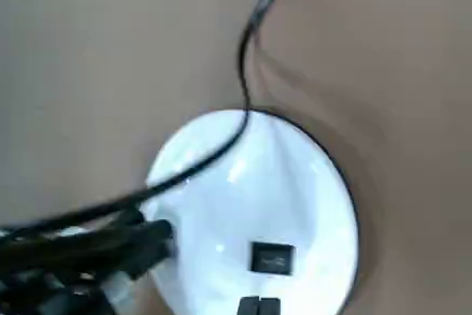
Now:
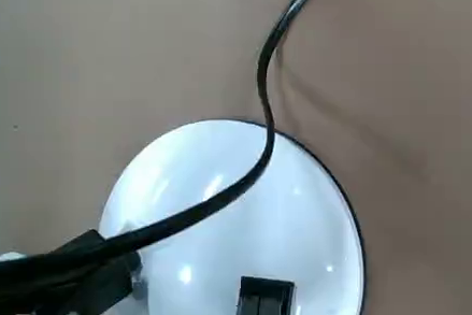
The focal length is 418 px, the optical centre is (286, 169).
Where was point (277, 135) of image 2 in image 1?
[257, 113]
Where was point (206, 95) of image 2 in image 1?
[198, 76]
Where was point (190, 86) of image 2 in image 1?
[185, 69]
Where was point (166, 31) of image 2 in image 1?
[162, 22]
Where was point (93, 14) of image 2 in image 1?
[99, 8]
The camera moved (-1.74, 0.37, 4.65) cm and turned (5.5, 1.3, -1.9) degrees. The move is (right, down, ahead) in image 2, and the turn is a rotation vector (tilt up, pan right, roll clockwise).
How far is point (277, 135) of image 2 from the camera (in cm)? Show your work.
Match in image 1: (257, 113)
Lens distortion: small
Corrected for the turn = (257, 113) rotated by (-5.5, -1.3, 1.9) degrees = (249, 152)
Disparity in x = 249 − 277 = -28 px
Pixels from centre = 249 − 286 = -37 px
Depth = (focal length × move right − pixels from centre × move ahead) / disparity = (418 × (-1.74) − (-37) × 4.65) / (-28) = (-727.32 − (-172.05)) / (-28) = -555.27 / (-28) = 19.8 cm
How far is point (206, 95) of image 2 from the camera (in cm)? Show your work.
Match in image 1: (198, 76)
Lens distortion: small
Corrected for the turn = (198, 76) rotated by (-5.5, -1.3, 1.9) degrees = (192, 114)
Disparity in y = 114 − 95 = 19 px
Pixels from centre = 114 − 169 = -55 px
Depth = (focal length × move down − pixels from centre × move ahead) / disparity = (418 × 0.37 − (-55) × 4.65) / 19 = (154.66 − (-255.75)) / 19 = 410.41 / 19 = 21.6 cm
